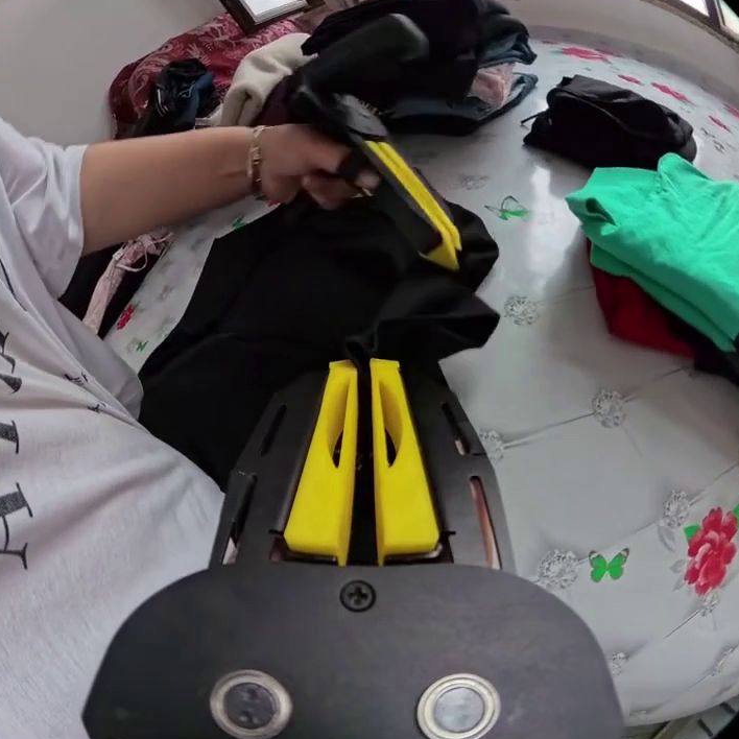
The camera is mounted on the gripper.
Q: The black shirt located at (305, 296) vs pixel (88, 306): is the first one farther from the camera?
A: nope
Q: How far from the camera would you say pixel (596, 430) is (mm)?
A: About 195 mm from the camera.
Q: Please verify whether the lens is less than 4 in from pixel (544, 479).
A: nope
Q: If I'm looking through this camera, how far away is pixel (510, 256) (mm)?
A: Pixel (510, 256) sits about 282 mm away.
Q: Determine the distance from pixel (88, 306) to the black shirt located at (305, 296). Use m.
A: My estimate is 0.618 m.
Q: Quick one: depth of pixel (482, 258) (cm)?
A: Looks like 25.5 cm.
